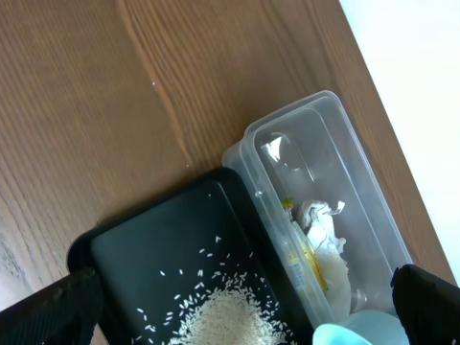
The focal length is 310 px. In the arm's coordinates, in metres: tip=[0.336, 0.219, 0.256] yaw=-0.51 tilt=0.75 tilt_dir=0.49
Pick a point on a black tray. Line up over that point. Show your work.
Black tray: at (148, 250)
Going straight down, the gripper lands at: (129, 238)
Offset right in the picture ≈ 0.020 m
Offset up in the picture ≈ -0.013 m
Picture right, in the arm's axes = (cos(yaw), sin(yaw)) = (cos(-0.51), sin(-0.51)) = (0.873, -0.488)
Picture up, in the arm's axes = (-sin(yaw), cos(yaw)) = (0.488, 0.873)
Move = offset right * picture right + offset up * picture up = 0.020 * (0.873, -0.488) + (-0.013) * (0.488, 0.873) = (0.011, -0.021) m
Target = tip + move = (0.336, 0.219) + (0.011, -0.021) = (0.347, 0.198) m
Length of the move = sqrt(0.011^2 + (-0.021)^2) = 0.024 m
Lined up before the move (within 0.02 m)? 0.024 >= 0.02, so no
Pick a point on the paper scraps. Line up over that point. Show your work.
Paper scraps: at (324, 225)
Going straight down, the gripper lands at: (129, 238)
Offset right in the picture ≈ 0.224 m
Offset up in the picture ≈ 0.016 m
Picture right, in the arm's axes = (cos(yaw), sin(yaw)) = (cos(-0.51), sin(-0.51)) = (0.873, -0.488)
Picture up, in the arm's axes = (-sin(yaw), cos(yaw)) = (0.488, 0.873)
Move = offset right * picture right + offset up * picture up = 0.224 * (0.873, -0.488) + 0.016 * (0.488, 0.873) = (0.203, -0.095) m
Target = tip + move = (0.336, 0.219) + (0.203, -0.095) = (0.539, 0.124) m
Length of the move = sqrt(0.203^2 + (-0.095)^2) = 0.224 m
Lined up before the move (within 0.02 m)? 0.224 >= 0.02, so no
